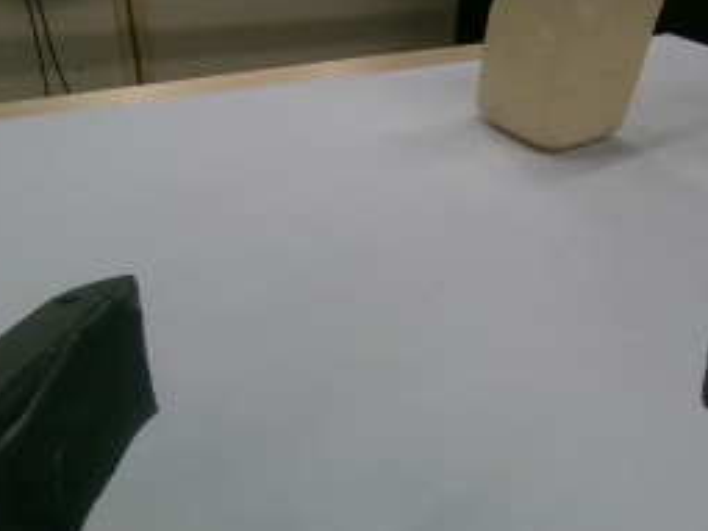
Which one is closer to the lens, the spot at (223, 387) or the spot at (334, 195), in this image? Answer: The spot at (223, 387) is nearer.
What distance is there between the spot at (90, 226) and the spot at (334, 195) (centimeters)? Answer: About 12.1 cm, straight-line.
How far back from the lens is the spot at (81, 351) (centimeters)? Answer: Estimated at 7.5 cm.
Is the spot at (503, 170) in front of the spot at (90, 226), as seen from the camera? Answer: No.
